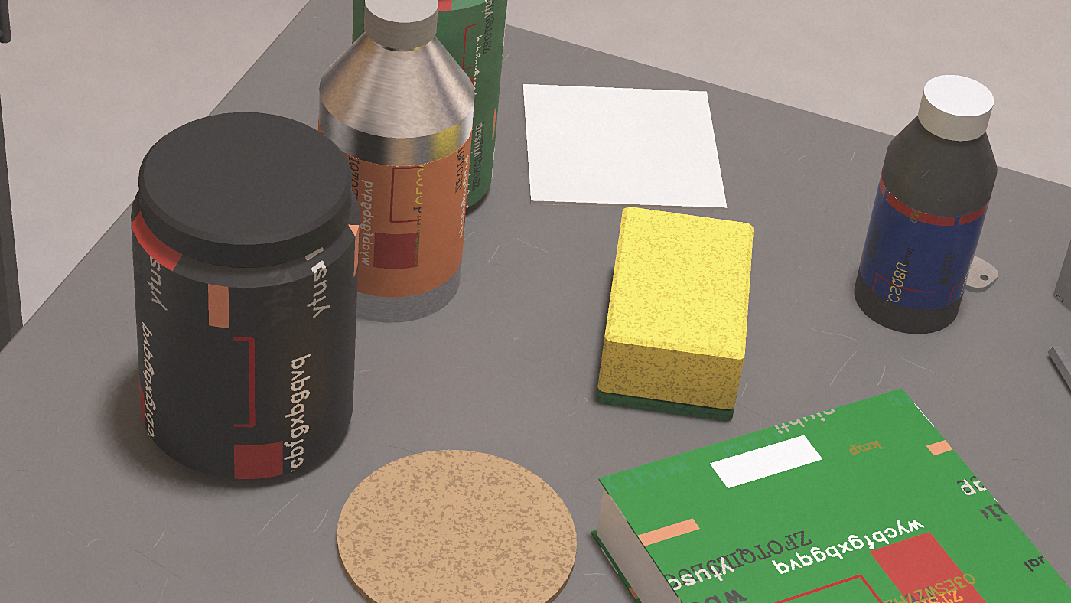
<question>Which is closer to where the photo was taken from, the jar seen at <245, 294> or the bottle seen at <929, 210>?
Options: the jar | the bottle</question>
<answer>the jar</answer>
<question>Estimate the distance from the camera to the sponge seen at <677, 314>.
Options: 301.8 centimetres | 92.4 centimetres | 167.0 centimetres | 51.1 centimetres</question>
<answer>92.4 centimetres</answer>
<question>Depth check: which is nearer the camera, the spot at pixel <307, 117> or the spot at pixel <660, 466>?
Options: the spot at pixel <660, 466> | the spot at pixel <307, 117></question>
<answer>the spot at pixel <660, 466></answer>
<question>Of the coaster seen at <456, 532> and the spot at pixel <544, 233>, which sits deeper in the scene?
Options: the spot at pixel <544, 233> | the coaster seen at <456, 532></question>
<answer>the spot at pixel <544, 233></answer>
